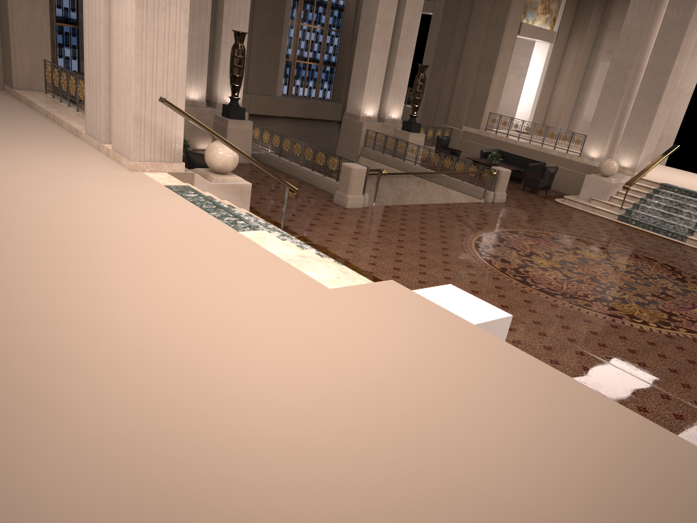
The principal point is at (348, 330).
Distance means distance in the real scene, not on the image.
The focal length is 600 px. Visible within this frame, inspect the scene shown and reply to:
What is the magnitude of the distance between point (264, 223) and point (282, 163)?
21.6ft

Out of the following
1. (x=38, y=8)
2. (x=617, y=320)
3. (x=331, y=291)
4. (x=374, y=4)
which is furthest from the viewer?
(x=374, y=4)

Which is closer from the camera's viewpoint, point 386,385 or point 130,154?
point 386,385

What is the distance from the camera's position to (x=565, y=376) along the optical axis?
174 inches

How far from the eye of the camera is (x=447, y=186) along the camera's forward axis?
15.8 m

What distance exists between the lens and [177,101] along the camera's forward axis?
25.5ft

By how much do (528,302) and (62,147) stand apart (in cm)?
695

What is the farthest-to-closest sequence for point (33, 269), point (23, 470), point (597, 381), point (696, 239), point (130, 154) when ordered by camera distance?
point (696, 239), point (130, 154), point (597, 381), point (33, 269), point (23, 470)

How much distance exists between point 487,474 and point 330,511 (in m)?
0.93

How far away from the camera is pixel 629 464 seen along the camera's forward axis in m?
3.50

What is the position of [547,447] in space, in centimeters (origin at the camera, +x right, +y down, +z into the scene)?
(117, 69, 353)

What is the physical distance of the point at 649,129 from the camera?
16.2 m

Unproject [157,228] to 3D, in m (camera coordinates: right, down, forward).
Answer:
(-1.88, -1.00, 5.91)

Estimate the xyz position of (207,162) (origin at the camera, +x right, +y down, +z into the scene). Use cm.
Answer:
(-208, -247, 881)

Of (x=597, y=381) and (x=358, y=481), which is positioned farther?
(x=597, y=381)

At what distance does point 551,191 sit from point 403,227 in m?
8.82

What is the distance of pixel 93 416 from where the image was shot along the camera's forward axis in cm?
307

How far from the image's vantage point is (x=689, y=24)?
15.2 m

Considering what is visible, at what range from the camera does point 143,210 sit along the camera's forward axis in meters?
6.35

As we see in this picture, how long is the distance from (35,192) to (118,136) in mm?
1998

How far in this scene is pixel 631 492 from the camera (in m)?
3.26

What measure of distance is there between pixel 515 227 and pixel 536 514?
35.3 feet

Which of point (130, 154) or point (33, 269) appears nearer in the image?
point (33, 269)
